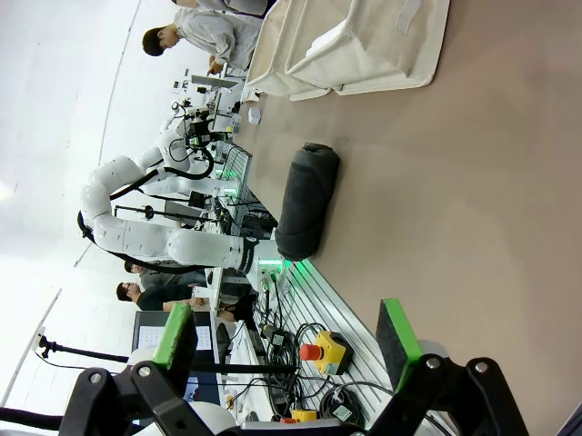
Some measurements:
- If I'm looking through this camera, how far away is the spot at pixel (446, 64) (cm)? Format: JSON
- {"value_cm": 34.0}
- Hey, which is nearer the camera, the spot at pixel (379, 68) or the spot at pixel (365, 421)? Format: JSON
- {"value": "spot at pixel (379, 68)"}
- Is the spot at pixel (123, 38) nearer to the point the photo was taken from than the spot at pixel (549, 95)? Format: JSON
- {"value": false}
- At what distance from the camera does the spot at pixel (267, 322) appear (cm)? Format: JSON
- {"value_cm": 114.2}
